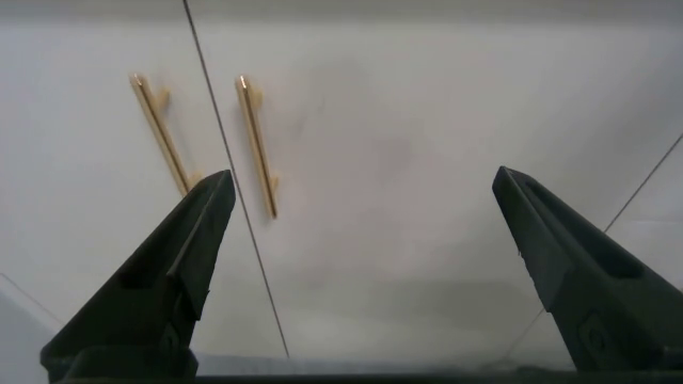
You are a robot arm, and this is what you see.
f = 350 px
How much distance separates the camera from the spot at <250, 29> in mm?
Estimated at 213 mm.
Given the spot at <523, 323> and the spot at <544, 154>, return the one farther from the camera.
It would be the spot at <523, 323>.
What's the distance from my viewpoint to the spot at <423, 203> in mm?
I'd say 321 mm.
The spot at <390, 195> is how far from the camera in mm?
The spot at <390, 195> sits about 314 mm away.
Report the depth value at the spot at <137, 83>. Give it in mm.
I'd estimate 243 mm.
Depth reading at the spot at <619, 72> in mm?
The depth is 222 mm.
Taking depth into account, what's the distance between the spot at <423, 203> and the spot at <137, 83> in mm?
Estimated: 250 mm.
